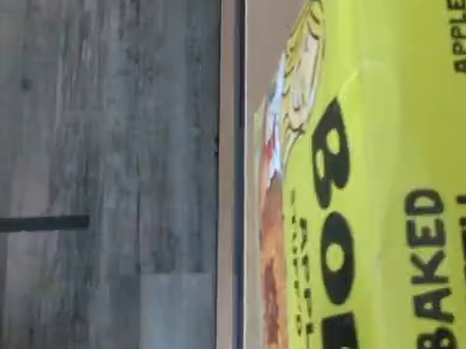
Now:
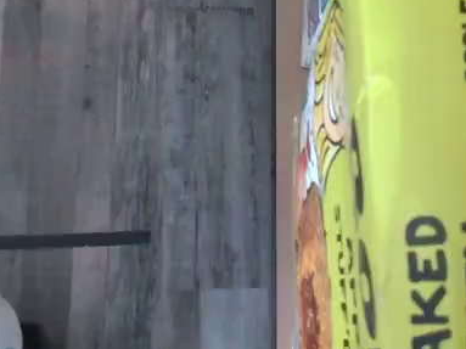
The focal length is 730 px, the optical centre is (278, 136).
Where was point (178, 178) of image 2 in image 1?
[119, 161]
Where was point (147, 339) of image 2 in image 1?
[85, 326]
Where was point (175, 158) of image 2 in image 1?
[117, 141]
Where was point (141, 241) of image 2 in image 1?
[80, 226]
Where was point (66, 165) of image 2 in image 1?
[2, 148]
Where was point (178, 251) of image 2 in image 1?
[118, 236]
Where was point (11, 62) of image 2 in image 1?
out of view
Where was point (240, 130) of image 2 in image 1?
[184, 113]
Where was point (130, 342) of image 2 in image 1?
[67, 329]
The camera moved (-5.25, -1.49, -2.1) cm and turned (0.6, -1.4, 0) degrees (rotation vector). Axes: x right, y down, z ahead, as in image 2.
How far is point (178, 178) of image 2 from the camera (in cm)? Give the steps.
Same point in image 1: (119, 161)
Lens distortion: small
Without the rotation = (119, 161) rotated by (-0.6, 1.4, 0) degrees = (138, 169)
Parallax in x = 138 − 178 = -40 px
Pixels from centre = 138 − 278 = -140 px
Depth = (focal length × move right − pixels from centre × move ahead) / parallax = (730 × (-5.25) − (-140) × (-2.1)) / (-40) = (-3832.5 − 294) / (-40) = -4126.5 / (-40) = 103.2 cm
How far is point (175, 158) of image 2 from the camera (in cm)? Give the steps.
Same point in image 1: (117, 141)
Lens distortion: small
Without the rotation = (117, 141) rotated by (-0.6, 1.4, 0) degrees = (136, 149)
Parallax in x = 136 − 175 = -39 px
Pixels from centre = 136 − 278 = -142 px
Depth = (focal length × move right − pixels from centre × move ahead) / parallax = (730 × (-5.25) − (-142) × (-2.1)) / (-39) = (-3832.5 − 298.2) / (-39) = -4130.7 / (-39) = 105.9 cm
